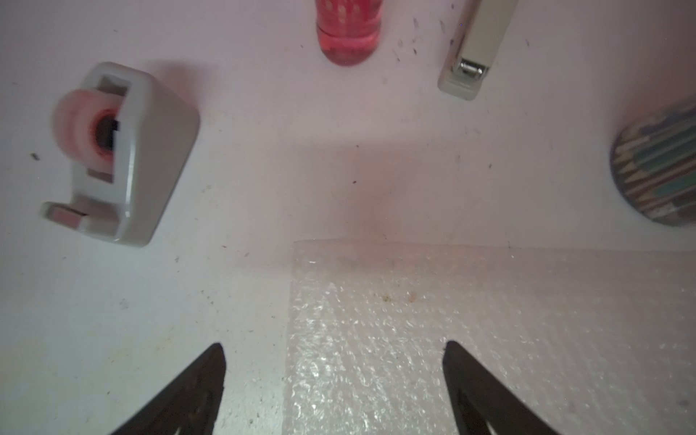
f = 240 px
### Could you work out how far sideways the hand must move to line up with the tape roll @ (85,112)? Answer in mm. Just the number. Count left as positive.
167

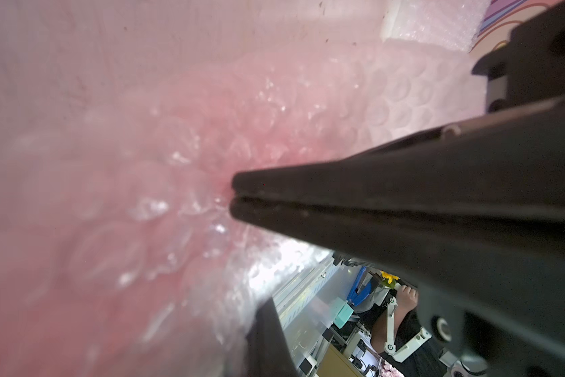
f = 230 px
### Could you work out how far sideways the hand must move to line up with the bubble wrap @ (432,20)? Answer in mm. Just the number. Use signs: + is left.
-189

